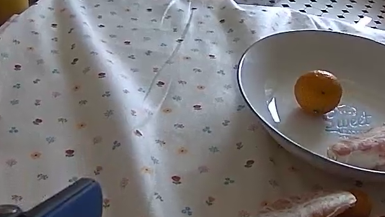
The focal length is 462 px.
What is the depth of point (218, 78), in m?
0.434
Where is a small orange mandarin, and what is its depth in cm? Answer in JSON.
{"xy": [318, 91], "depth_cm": 38.2}
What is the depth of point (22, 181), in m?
0.281
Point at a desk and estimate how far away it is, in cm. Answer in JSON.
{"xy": [112, 105], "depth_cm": 35.0}
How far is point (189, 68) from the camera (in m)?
0.440
